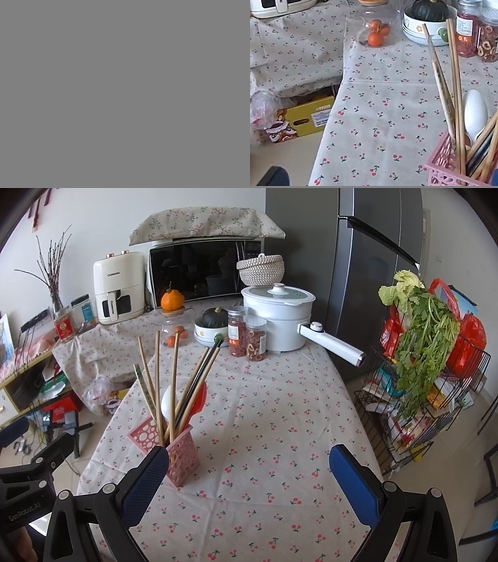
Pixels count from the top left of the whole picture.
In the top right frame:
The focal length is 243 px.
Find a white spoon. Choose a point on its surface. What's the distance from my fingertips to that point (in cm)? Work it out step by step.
Where the fingertips would meet: at (389, 163), depth ≈ 13.1 cm
White spoon: at (475, 111), depth ≈ 25.7 cm
Forward = object depth − fingertip depth = 25.7 − 13.1 = 12.6 cm
Right of the fingertips ≈ 9.6 cm
Down from the fingertips ≈ -2.3 cm
Distance = √(forward² + right² + down²) = √(12.6² + 9.6² + (-2.3)²) = 16.0 cm
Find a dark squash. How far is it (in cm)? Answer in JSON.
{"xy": [432, 10], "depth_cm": 58.2}
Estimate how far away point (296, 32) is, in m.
0.678
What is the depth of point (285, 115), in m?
0.744
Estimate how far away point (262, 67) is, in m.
0.668
